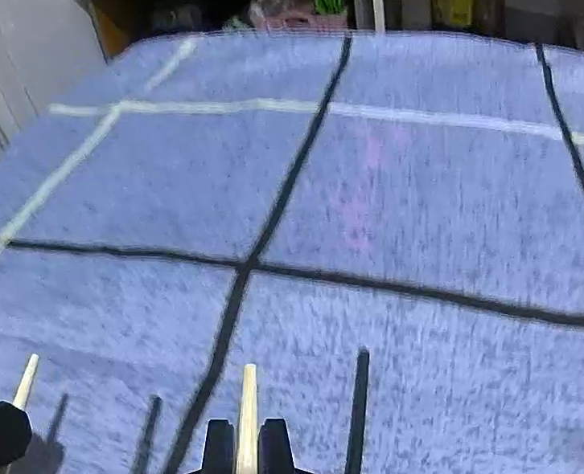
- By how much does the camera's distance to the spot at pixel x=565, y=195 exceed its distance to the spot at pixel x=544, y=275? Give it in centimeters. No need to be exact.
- The spot at pixel x=565, y=195 is 4cm farther back.
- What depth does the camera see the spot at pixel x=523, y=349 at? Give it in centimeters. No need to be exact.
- The depth is 17cm.
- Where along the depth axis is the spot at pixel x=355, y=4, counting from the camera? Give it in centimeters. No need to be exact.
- 100cm from the camera.
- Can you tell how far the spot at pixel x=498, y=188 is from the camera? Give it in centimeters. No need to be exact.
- Roughly 24cm.
